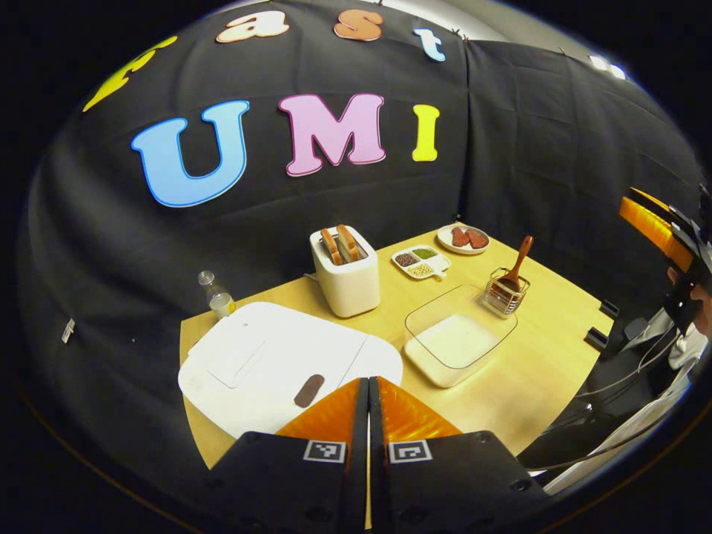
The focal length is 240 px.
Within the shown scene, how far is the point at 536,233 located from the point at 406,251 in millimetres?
860

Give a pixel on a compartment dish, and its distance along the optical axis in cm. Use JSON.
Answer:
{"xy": [420, 261], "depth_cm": 73.1}

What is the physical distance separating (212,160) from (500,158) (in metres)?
1.181

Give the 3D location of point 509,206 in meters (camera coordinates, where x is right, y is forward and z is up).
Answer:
(0.787, 0.998, 0.357)

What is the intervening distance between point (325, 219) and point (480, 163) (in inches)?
31.31

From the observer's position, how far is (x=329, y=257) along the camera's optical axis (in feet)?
1.763

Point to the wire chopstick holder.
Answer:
[504, 295]

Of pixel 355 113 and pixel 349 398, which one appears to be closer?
pixel 349 398

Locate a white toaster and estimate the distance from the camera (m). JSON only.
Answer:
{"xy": [345, 271], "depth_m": 0.497}

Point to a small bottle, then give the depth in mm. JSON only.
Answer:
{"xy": [216, 294], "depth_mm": 509}

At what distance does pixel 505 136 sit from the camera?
793 mm

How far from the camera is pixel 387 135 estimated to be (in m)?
0.704

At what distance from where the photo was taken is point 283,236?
71.9 cm

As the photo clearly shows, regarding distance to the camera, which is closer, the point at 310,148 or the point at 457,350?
the point at 457,350

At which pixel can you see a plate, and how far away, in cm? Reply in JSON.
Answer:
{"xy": [449, 242], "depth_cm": 85.3}

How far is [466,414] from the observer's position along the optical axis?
32.2 centimetres

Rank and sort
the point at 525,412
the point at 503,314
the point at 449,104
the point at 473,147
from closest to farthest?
the point at 525,412
the point at 503,314
the point at 449,104
the point at 473,147

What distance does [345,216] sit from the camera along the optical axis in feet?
2.636

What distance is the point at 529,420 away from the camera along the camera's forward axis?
0.881 ft

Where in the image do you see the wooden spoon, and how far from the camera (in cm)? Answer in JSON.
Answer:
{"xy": [520, 259], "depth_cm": 49.5}

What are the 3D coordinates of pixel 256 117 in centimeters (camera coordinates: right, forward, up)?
(-27.4, 48.1, 45.9)

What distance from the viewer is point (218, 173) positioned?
1.690 feet

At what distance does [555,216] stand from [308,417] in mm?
1414
